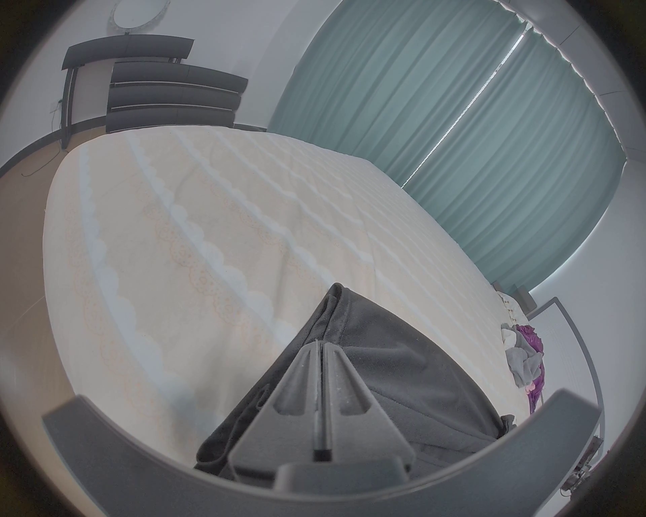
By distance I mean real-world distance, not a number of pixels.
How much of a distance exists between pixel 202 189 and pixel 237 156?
0.416ft

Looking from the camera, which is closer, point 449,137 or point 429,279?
point 429,279

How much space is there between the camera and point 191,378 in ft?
0.235

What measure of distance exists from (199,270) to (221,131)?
12.88 inches

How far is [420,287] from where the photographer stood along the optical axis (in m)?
0.280

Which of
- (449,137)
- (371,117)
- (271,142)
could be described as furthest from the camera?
(371,117)

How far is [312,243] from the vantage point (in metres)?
0.200

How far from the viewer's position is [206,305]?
102 millimetres

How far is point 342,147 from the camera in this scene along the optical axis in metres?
1.530

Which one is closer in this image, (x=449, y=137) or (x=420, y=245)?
(x=420, y=245)

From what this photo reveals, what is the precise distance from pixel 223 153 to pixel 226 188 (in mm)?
105

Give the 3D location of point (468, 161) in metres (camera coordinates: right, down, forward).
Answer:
(1.139, -0.757, 0.989)

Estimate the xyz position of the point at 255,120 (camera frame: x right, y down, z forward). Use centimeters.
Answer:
(-75.7, -157.9, 160.0)

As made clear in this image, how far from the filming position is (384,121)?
123.5 cm

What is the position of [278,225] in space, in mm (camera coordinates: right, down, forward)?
(-48, -37, 190)

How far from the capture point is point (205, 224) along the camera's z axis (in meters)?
0.139

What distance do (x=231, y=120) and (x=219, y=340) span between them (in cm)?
211.5

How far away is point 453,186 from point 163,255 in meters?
1.651

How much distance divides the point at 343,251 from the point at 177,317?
0.185 meters

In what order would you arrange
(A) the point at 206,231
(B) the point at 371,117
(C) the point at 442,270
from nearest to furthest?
1. (A) the point at 206,231
2. (C) the point at 442,270
3. (B) the point at 371,117

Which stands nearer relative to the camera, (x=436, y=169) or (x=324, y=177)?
(x=324, y=177)

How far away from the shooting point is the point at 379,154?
1384 millimetres

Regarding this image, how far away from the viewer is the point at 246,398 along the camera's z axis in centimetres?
8.1
